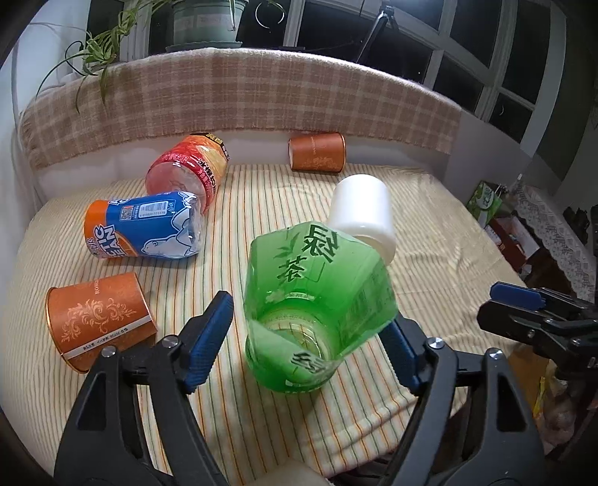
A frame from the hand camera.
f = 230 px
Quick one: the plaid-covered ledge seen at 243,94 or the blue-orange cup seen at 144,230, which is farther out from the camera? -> The plaid-covered ledge is further.
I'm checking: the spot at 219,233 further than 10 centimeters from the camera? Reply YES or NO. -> YES
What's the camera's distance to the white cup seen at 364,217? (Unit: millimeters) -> 199 millimeters.
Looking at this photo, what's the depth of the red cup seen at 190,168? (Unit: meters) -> 0.205 meters.
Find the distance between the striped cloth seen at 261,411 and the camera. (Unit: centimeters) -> 13.2 centimeters or so.
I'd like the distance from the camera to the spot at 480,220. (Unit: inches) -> 24.8 inches, roughly.
